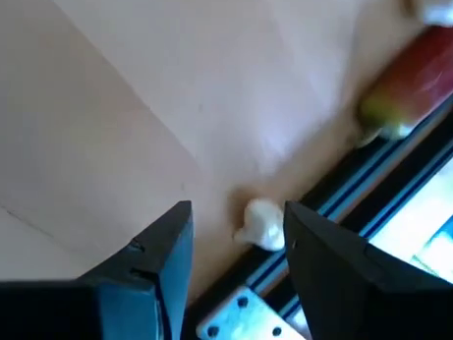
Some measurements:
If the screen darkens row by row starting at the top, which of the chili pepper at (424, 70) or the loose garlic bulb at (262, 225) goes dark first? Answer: the chili pepper
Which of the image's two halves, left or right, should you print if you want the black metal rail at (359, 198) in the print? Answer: right
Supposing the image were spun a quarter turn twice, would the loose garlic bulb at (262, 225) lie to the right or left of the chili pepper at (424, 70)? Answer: right
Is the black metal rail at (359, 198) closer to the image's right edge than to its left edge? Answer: yes
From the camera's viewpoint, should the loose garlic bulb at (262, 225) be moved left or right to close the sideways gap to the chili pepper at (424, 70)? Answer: right
